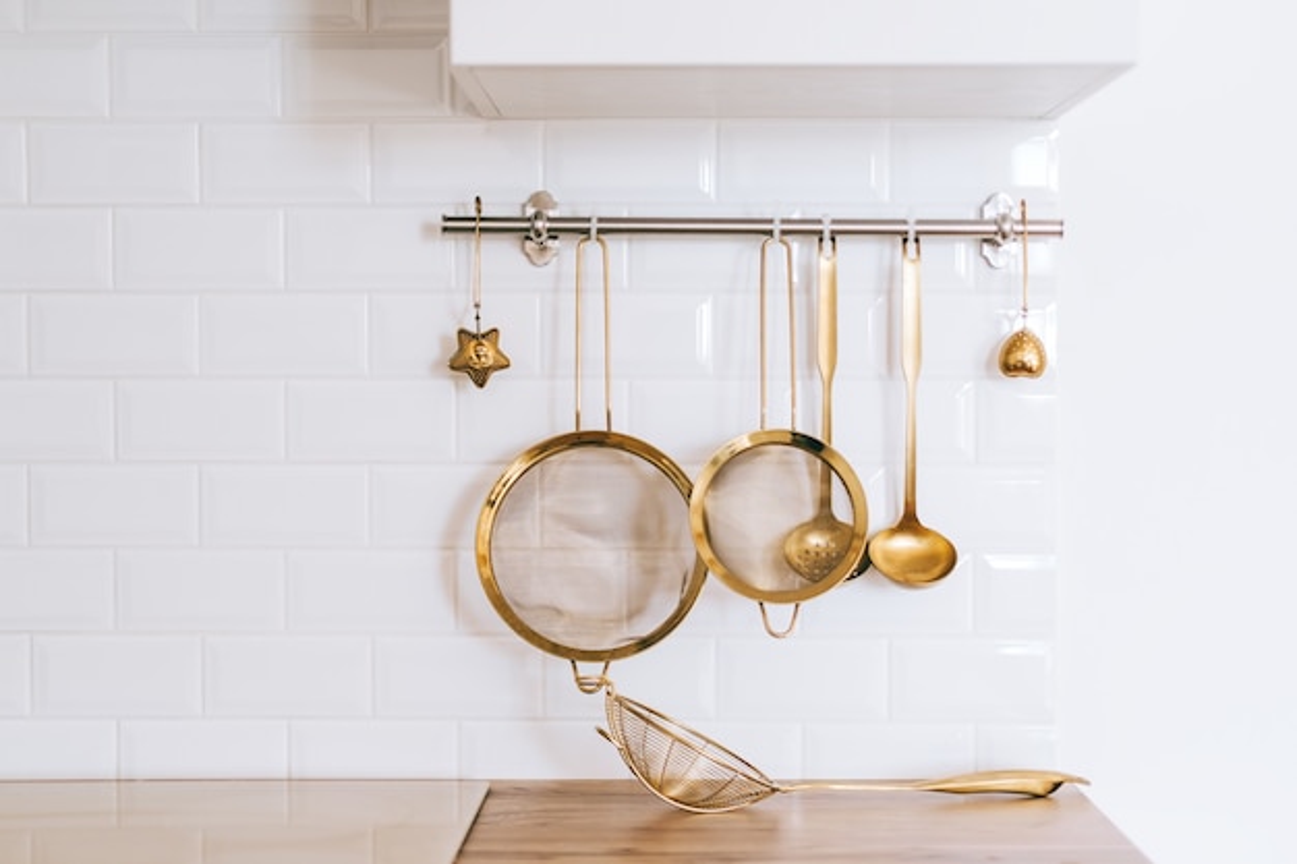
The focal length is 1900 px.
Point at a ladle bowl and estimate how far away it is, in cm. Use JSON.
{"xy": [912, 552], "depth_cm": 168.6}
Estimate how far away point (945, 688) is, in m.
1.71
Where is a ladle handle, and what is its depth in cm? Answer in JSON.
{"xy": [910, 359], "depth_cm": 168.5}
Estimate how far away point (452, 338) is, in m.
1.71
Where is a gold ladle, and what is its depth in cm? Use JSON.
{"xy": [910, 533], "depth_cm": 168.5}
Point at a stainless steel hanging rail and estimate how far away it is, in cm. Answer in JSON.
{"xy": [554, 224], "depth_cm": 168.0}
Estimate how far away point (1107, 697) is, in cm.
174.8
